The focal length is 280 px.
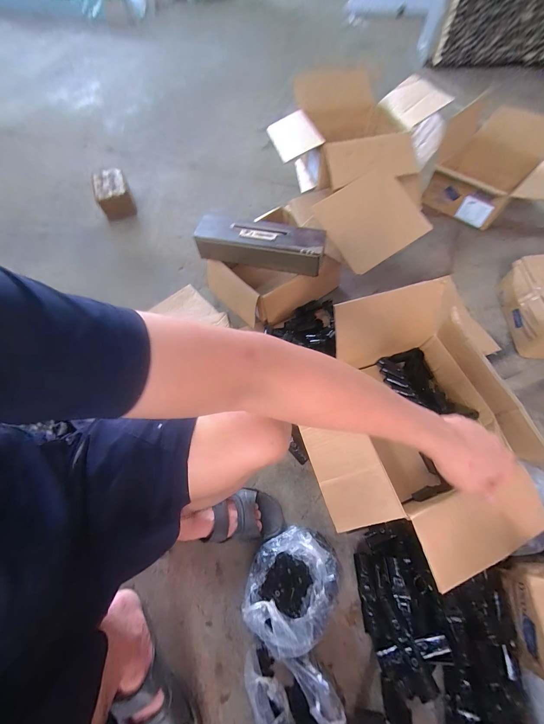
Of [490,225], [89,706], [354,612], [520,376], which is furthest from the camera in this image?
[490,225]

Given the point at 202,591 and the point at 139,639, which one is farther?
the point at 202,591

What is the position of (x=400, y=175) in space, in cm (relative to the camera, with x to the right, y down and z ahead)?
(44.3, -64.4, 95.7)

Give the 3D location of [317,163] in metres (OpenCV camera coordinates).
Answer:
(0.169, -0.744, 1.035)

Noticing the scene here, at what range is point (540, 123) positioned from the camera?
1122 millimetres

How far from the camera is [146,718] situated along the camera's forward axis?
0.485m

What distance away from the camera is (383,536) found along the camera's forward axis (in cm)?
59.2

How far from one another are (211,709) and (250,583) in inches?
9.07

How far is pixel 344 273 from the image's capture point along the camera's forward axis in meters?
0.953

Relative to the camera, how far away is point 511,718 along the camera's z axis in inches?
18.85

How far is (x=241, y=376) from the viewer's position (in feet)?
0.765

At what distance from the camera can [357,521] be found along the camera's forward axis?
1.713ft

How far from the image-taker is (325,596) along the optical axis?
20.63 inches

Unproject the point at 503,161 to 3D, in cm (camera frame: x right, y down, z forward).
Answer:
(101.8, -88.2, 122.0)

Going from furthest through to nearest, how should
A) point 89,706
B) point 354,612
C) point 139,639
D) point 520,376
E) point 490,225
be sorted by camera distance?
point 490,225
point 520,376
point 354,612
point 139,639
point 89,706

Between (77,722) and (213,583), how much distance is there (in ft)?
0.939

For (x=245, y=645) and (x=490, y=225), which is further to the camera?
(x=490, y=225)

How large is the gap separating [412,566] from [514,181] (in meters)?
1.627

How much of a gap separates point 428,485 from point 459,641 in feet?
0.850

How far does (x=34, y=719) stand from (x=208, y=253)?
0.968 meters

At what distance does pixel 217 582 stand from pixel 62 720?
301 millimetres

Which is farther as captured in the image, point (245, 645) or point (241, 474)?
point (245, 645)

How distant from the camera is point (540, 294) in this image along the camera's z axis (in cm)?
78.0
